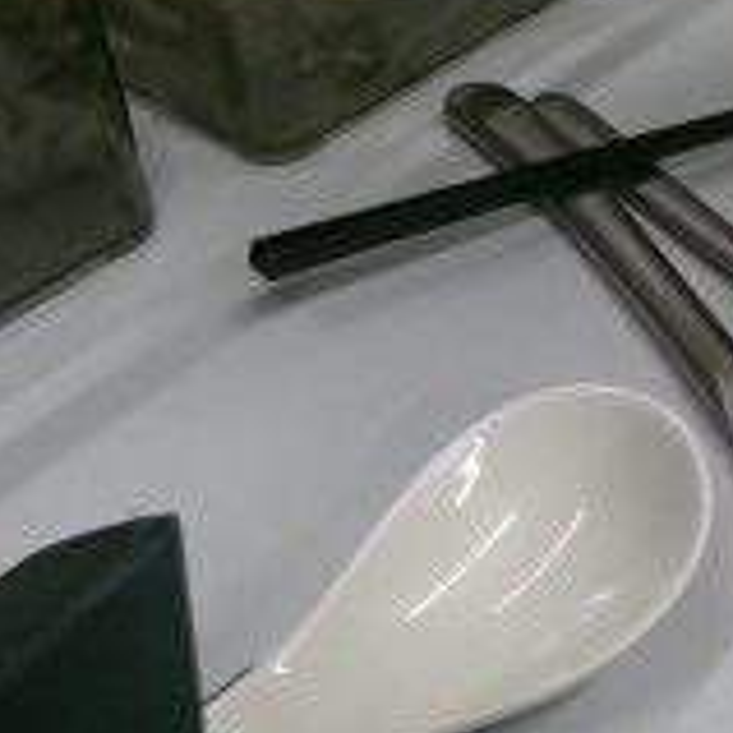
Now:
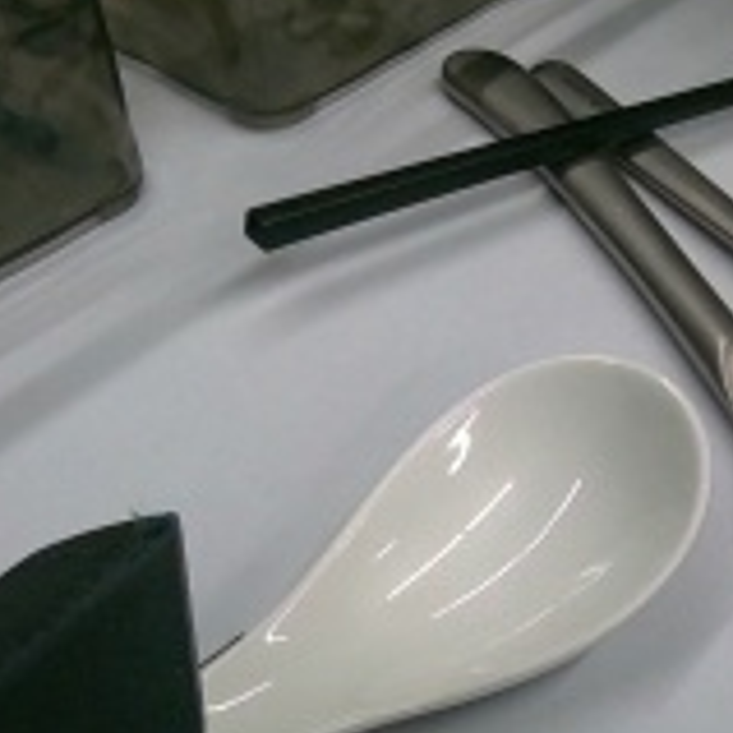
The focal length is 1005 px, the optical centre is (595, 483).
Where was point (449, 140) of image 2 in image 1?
[451, 172]
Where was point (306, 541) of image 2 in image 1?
[315, 571]
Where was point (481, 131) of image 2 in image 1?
[484, 163]
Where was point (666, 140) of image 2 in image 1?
[666, 170]
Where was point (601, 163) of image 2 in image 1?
[603, 193]
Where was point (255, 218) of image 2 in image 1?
[259, 250]
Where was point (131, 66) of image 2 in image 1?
[140, 105]
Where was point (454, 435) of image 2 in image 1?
[460, 465]
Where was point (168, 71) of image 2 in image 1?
[176, 109]
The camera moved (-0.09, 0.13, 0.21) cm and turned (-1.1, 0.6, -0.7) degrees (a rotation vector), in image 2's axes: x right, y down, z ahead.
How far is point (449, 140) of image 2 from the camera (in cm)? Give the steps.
Match in image 1: (451, 172)
Lens distortion: small
With the camera's turn undone = (451, 172) rotated by (1.1, -0.6, 0.7) degrees = (443, 148)
Shift in y = 148 − 140 = 8 px, too small to triangulate
Depth ≈ 21.5 cm
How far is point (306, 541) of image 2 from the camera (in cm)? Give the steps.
Match in image 1: (315, 571)
Lens distortion: small
With the camera's turn undone = (315, 571) rotated by (1.1, -0.6, 0.7) degrees = (303, 548)
Shift in y = 548 − 541 = 7 px, too small to triangulate
Depth ≈ 15.0 cm
